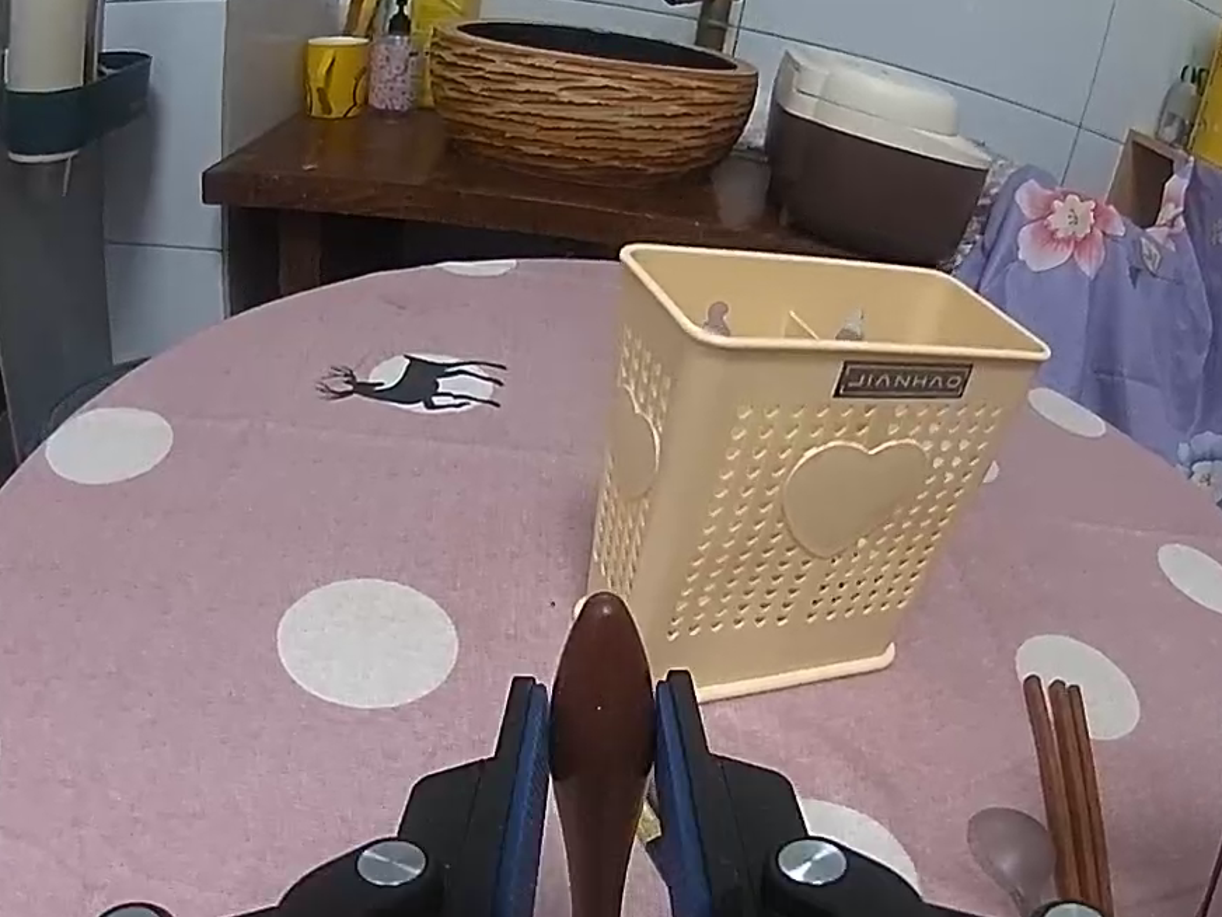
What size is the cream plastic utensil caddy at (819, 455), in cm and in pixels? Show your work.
Actual span ≈ 16.7 cm
Endpoints: (797, 684), (839, 261)
Span in the image = √((839 − 797)² + (684 − 261)²) = 425 px
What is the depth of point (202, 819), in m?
0.243
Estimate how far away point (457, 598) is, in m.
0.351
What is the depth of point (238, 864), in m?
0.233
